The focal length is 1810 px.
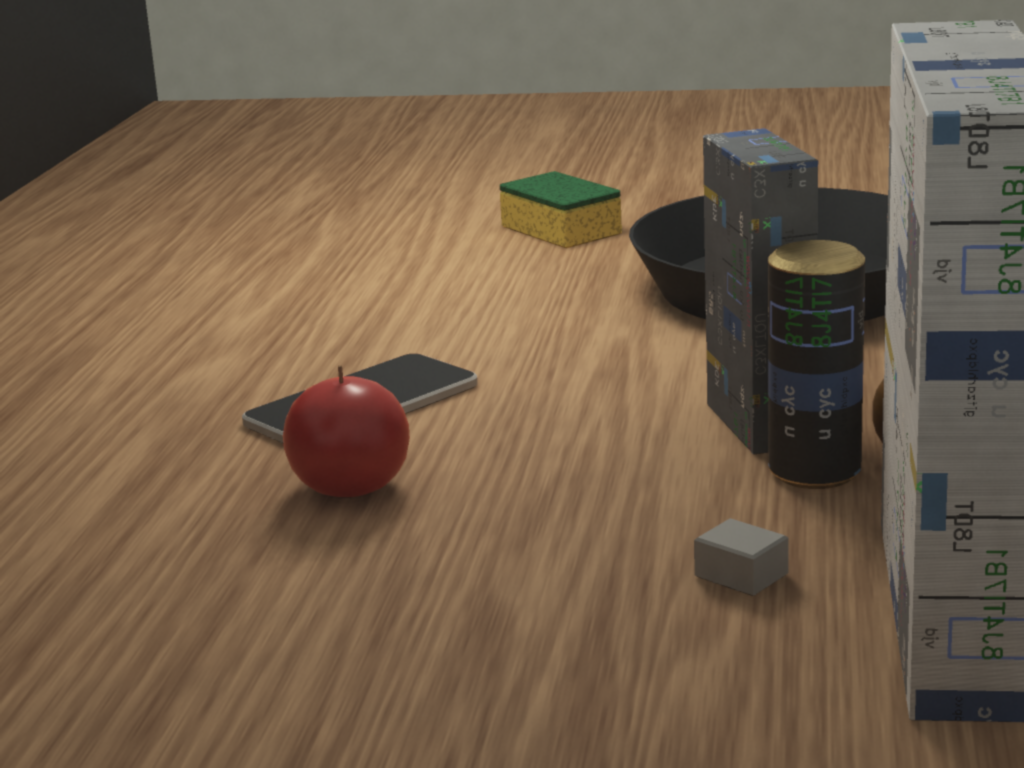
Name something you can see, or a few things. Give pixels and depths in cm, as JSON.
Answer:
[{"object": "box", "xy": [739, 247], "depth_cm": 105.4}]

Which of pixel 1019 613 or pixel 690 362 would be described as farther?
pixel 690 362

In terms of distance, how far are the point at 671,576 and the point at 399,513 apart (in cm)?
17.4

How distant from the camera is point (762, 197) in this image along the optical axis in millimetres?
1024

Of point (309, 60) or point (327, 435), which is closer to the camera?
point (327, 435)

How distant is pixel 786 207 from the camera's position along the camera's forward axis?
1029 mm

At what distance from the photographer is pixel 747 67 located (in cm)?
356.5

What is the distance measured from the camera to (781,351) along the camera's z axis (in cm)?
100.7

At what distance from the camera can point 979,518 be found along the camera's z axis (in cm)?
76.0

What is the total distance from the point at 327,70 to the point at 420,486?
107.75 inches

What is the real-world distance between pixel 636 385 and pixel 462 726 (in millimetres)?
424

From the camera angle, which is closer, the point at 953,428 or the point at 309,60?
the point at 953,428

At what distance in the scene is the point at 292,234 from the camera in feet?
5.176

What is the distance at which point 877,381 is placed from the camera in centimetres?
118.0

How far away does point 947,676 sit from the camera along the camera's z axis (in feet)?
2.587

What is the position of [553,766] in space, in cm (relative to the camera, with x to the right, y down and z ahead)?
(1.8, 16.5, 78.1)

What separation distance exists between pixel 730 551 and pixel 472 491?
0.193m

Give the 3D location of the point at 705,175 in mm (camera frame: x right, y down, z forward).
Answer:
(117, -126, 1098)
